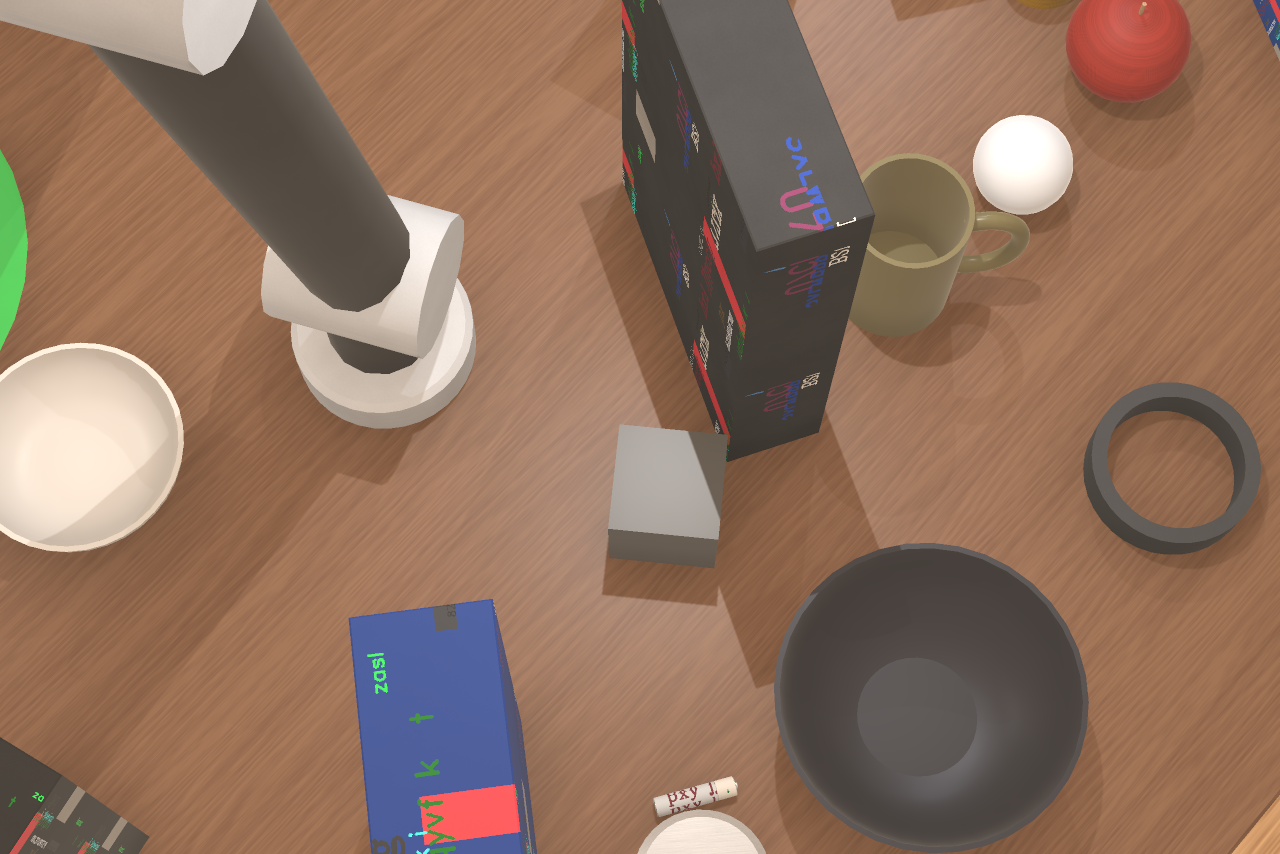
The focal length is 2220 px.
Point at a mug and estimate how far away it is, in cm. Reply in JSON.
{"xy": [921, 232], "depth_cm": 127.2}
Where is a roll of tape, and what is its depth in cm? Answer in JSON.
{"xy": [1202, 412], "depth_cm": 123.9}
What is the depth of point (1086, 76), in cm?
128.2
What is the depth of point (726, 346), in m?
1.116
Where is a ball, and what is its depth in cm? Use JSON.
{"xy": [1023, 164], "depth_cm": 124.2}
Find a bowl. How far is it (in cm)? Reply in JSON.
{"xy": [931, 697], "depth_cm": 119.6}
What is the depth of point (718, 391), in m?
1.189
